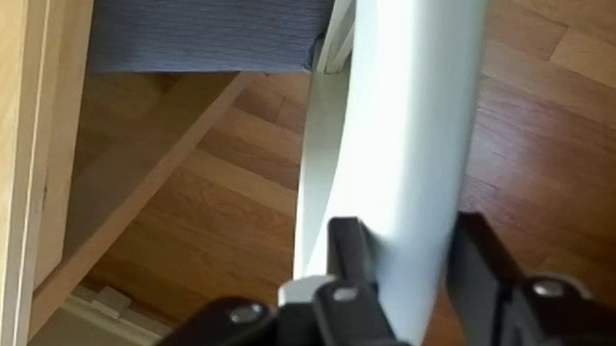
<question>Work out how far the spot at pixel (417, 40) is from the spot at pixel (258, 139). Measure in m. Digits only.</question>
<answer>1.176</answer>
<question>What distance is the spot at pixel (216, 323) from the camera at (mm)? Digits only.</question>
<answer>116</answer>
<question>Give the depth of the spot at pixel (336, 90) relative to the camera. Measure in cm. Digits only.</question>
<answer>51.5</answer>
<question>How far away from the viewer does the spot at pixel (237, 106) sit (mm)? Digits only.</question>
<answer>1288</answer>
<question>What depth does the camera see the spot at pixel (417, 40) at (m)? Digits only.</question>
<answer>0.139</answer>
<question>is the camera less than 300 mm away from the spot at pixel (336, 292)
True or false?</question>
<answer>true</answer>
